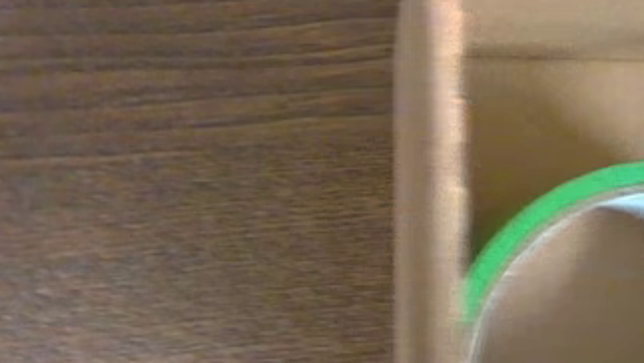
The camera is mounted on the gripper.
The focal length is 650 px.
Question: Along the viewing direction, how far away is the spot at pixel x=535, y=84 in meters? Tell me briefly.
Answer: Roughly 0.170 meters from the viewpoint.

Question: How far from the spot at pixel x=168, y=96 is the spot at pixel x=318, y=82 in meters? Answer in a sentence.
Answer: The distance is about 0.039 meters.

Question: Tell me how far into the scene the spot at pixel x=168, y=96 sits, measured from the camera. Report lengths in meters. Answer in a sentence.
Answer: The camera is 0.183 meters from the spot at pixel x=168, y=96.

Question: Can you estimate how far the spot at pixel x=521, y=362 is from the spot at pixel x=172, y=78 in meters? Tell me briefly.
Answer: Roughly 0.120 meters.

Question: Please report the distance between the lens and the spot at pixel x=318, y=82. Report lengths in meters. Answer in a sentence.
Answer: The depth is 0.179 meters.

